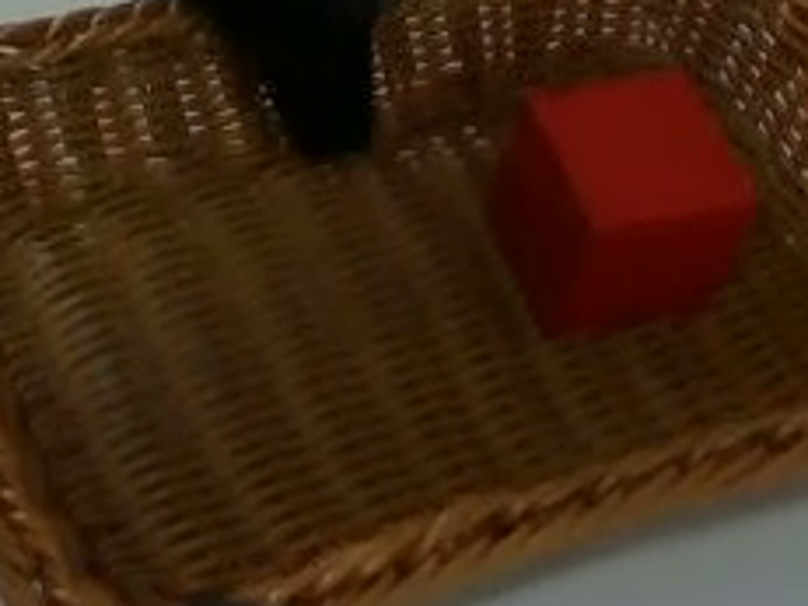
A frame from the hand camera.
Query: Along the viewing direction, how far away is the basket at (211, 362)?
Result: 58.8 cm
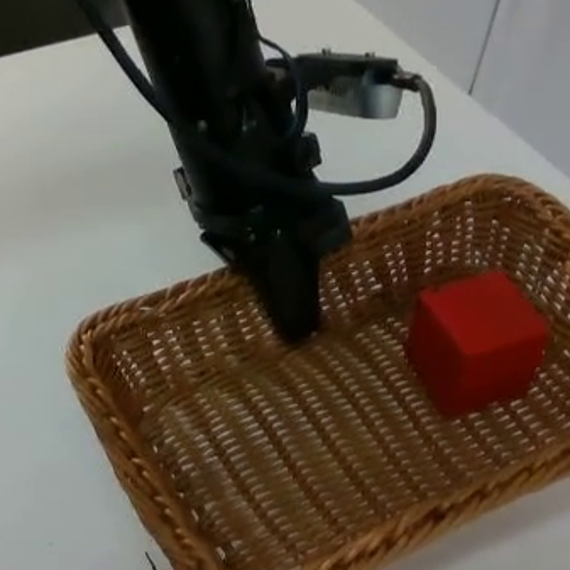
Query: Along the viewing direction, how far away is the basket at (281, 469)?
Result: 59.8 cm
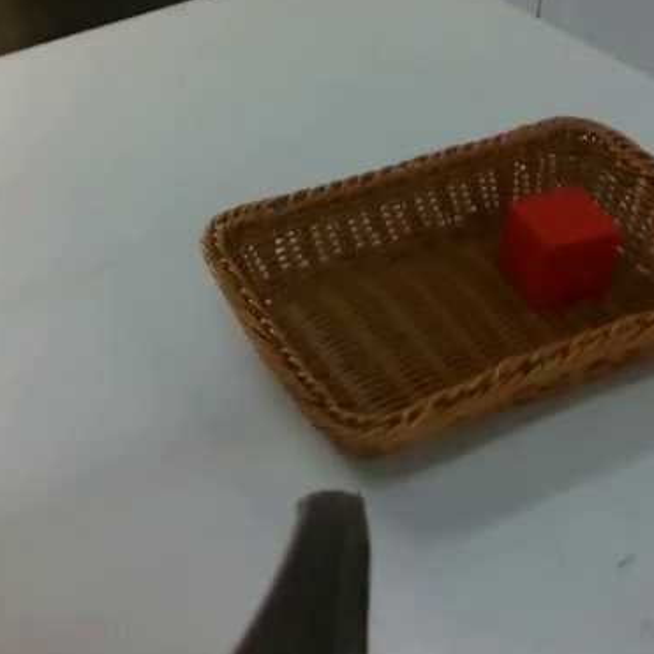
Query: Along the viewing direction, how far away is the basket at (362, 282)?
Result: 67.7 cm
